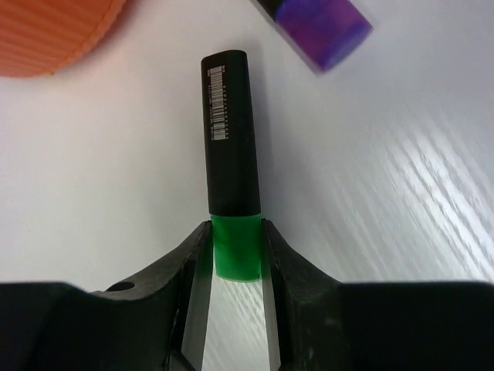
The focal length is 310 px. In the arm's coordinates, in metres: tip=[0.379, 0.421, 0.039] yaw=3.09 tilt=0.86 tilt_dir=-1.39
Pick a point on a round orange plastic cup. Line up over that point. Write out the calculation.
Round orange plastic cup: pixel (45, 34)
Where the gripper would land: (237, 227)
Gap right in the picture ≈ -0.075 m
Gap up in the picture ≈ 0.087 m
Picture right, in the arm's axes = (cos(yaw), sin(yaw)) = (cos(3.09), sin(3.09)) = (-0.999, 0.052)
Picture up, in the arm's axes = (-sin(yaw), cos(yaw)) = (-0.052, -0.999)
Move = gap right × picture right + gap up × picture up = -0.075 × (-0.999, 0.052) + 0.087 × (-0.052, -0.999) = (0.070, -0.091) m
Target = tip + move = (0.379, 0.421) + (0.070, -0.091) = (0.449, 0.330) m
Length of the move = √(0.070² + (-0.091)²) = 0.115 m
Lined up before moving (within 0.02 m)? 0.115 ≥ 0.02, so no
